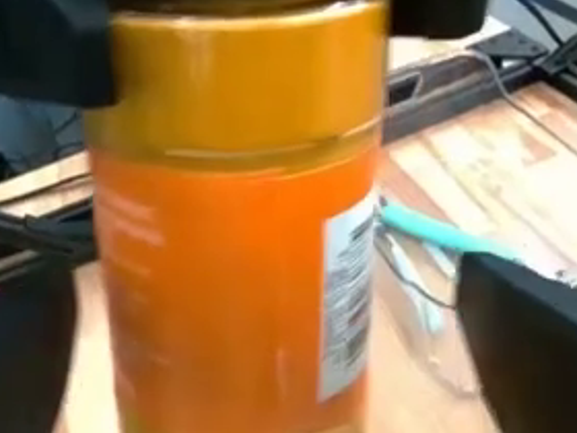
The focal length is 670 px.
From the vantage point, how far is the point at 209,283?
0.086 metres

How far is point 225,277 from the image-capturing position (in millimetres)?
85

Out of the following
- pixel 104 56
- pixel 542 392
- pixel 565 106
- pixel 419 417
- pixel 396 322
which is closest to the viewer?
pixel 104 56

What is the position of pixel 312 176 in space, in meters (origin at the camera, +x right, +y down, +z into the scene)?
(0.003, -0.005, 0.083)

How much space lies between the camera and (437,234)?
1.876 feet

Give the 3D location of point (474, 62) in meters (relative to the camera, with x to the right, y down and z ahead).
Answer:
(0.194, -0.162, 0.721)

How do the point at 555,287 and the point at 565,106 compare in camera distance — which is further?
the point at 565,106

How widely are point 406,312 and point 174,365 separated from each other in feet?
1.472

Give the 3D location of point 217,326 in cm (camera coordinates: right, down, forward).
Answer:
(-0.9, 1.4, 8.8)

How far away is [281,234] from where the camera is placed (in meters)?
0.084

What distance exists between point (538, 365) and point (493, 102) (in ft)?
2.108

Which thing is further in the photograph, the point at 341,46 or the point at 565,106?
the point at 565,106

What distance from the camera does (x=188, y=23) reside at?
0.237 ft

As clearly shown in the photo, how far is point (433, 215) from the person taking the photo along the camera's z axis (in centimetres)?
59.5

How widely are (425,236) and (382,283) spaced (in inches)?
2.28

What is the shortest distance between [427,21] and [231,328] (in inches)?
1.95

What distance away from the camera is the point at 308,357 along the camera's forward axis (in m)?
0.093

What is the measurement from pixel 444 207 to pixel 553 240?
91mm

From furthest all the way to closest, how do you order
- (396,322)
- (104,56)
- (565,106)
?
1. (565,106)
2. (396,322)
3. (104,56)

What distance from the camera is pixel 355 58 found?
8.1 centimetres

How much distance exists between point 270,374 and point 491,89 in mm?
657

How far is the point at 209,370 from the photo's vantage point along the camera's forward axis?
0.299ft
